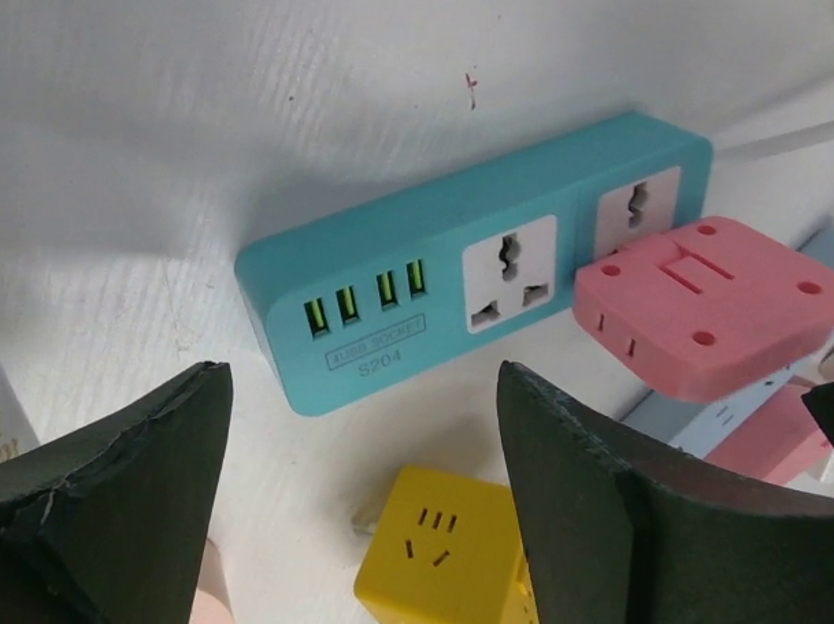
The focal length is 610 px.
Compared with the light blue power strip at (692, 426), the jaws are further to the left in the image.
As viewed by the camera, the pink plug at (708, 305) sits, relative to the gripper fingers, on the right.
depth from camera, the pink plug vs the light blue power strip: closer
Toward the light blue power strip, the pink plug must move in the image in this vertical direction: down.
